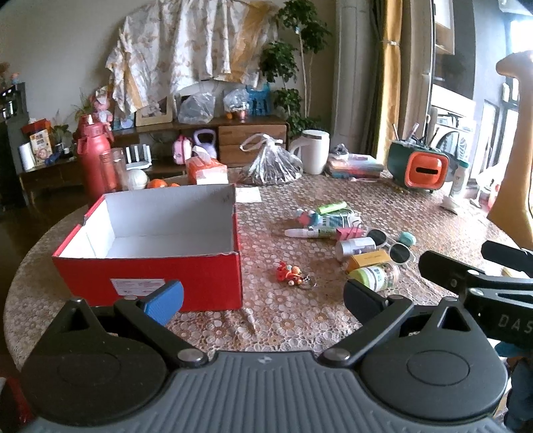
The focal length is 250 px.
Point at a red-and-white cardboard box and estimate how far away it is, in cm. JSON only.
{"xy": [136, 241], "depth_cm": 47.5}
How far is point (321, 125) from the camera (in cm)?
189.0
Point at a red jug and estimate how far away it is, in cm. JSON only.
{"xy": [95, 139], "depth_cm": 48.5}
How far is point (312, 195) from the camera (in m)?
0.674
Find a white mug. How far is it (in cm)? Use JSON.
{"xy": [313, 142], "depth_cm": 74.8}
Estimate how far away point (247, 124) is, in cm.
171.6
